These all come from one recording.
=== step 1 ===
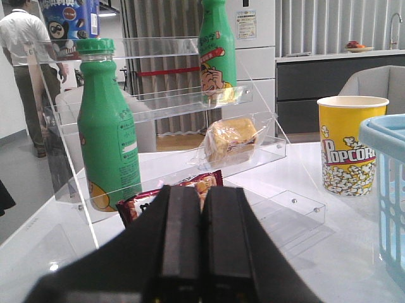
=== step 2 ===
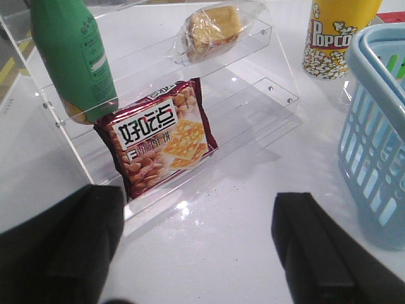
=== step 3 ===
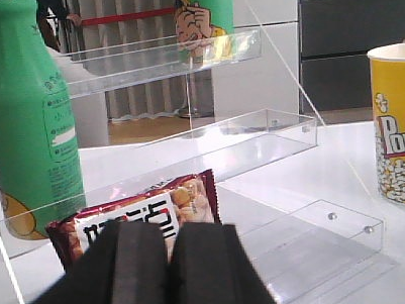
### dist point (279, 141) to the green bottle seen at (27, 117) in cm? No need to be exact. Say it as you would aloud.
twenty-six centimetres

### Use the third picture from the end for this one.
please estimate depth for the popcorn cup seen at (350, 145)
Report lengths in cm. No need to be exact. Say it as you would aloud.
fifty-five centimetres

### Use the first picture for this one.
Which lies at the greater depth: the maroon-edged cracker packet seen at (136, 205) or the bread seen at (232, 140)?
the bread

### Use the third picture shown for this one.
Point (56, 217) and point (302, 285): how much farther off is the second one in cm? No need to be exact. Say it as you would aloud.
ten centimetres

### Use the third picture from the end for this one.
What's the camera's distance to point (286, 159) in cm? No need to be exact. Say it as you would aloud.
eighty-one centimetres

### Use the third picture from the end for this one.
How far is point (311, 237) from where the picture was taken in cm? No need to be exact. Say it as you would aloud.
forty-seven centimetres

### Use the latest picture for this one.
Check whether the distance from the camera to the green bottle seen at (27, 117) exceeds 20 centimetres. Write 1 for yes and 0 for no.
1

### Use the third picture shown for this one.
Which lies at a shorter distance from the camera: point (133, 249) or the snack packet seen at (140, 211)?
point (133, 249)

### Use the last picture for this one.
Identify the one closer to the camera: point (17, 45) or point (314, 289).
point (17, 45)

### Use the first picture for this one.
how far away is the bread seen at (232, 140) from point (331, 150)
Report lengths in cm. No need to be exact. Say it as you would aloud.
twenty-two centimetres

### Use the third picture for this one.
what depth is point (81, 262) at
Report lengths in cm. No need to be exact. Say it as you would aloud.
nine centimetres

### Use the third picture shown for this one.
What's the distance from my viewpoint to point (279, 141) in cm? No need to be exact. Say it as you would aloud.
fifty-one centimetres

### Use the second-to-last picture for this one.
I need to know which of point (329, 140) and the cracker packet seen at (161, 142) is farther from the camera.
point (329, 140)

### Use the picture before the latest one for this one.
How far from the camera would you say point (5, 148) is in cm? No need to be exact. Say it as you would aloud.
forty-nine centimetres

